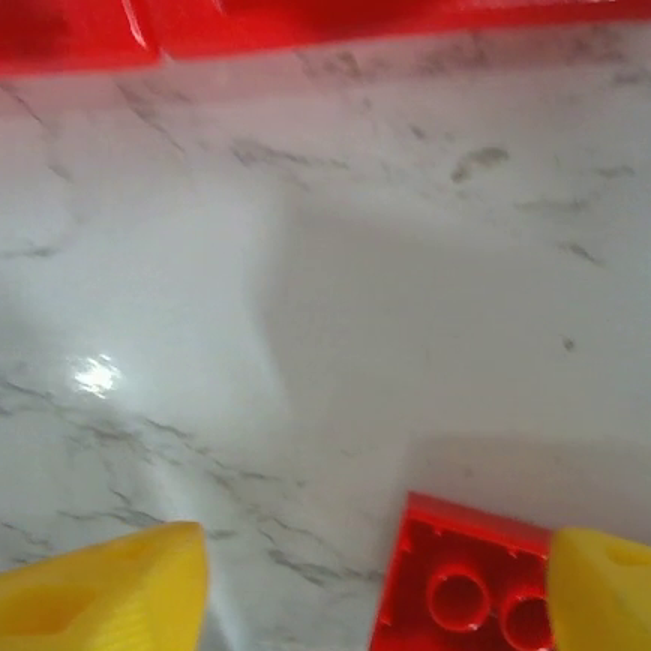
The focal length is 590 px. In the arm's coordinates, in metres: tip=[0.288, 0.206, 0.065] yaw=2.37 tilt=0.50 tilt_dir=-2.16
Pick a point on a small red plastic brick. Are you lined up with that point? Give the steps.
Small red plastic brick: at (474, 594)
Where the gripper would land: (400, 488)
Error right in the picture ≈ 0.017 m
Error up in the picture ≈ -0.019 m
Picture right, in the arm's axes = (cos(yaw), sin(yaw)) = (cos(2.37), sin(2.37)) = (-0.717, 0.697)
Picture up, in the arm's axes = (-sin(yaw), cos(yaw)) = (-0.697, -0.717)
Move = error right × picture right + error up × picture up = 0.017 × (-0.717, 0.697) + (-0.019) × (-0.697, -0.717) = (0.001, 0.025) m
New position = tip + move = (0.288, 0.206) + (0.001, 0.025) = (0.289, 0.231) m
Length of the move = √(0.001² + 0.025²) = 0.025 m
Lined up (within 0.02 m)? 0.025 ≥ 0.02, so no
